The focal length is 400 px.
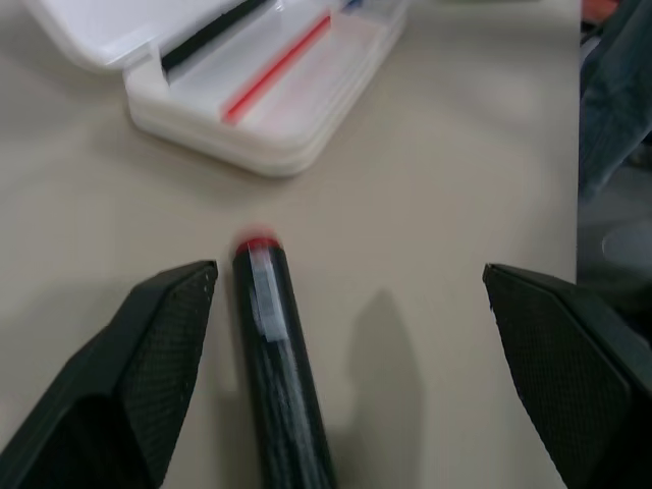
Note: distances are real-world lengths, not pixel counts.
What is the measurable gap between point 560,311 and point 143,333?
71mm

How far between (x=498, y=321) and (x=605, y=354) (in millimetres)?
39

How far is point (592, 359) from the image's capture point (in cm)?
6.2

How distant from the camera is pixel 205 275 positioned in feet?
0.311

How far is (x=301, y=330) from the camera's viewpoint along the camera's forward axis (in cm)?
12.4

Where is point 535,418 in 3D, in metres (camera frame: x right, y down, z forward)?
(0.042, 0.035, 0.079)

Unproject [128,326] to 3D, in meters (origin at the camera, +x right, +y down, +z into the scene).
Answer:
(-0.032, 0.013, 0.065)

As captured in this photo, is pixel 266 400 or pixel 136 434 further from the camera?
pixel 266 400

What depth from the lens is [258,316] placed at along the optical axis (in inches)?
4.79

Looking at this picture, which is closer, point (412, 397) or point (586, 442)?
point (586, 442)

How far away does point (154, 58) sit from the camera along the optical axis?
178mm

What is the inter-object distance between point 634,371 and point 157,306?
0.076 m

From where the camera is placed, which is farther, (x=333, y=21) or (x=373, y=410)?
(x=333, y=21)

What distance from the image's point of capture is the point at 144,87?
0.164 metres

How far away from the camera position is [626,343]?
6.2 centimetres

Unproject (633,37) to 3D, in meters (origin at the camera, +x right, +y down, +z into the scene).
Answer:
(0.654, -0.444, 0.838)

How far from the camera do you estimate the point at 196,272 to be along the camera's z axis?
3.52 inches

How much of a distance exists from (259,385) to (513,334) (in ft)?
0.222

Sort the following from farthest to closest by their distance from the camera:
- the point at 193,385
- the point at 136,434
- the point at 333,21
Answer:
the point at 333,21, the point at 193,385, the point at 136,434

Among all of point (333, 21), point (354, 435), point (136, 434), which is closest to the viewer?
point (136, 434)

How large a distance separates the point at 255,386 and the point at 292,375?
11 mm

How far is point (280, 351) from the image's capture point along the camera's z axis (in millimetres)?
116
